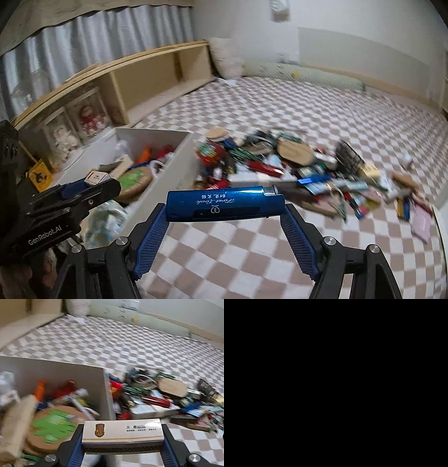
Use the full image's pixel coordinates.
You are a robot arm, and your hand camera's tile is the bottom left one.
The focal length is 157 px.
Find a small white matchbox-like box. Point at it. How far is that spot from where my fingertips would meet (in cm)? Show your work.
Where the fingertips would meet: pixel (120, 429), depth ≈ 13.1 cm
Small white matchbox-like box: pixel (122, 434), depth ≈ 10.0 cm
Forward = object depth - fingertip depth = 10.0 - 13.1 = -3.1 cm
Right of the fingertips ≈ 0.2 cm
Down from the fingertips ≈ -0.5 cm
Distance = √(forward² + right² + down²) = √((-3.1)² + 0.2² + (-0.5)²) = 3.1 cm
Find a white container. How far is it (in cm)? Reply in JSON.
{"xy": [51, 366], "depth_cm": 30.1}
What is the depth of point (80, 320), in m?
0.95
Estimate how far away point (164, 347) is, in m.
0.88
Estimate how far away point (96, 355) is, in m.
0.64
